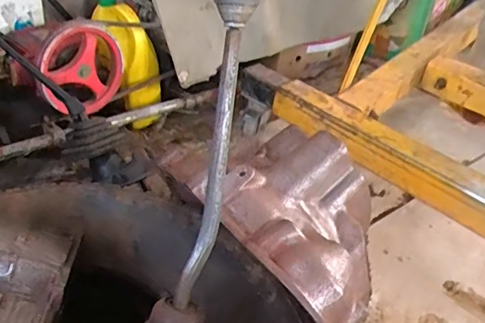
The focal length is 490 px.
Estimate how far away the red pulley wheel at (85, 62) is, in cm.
101.1
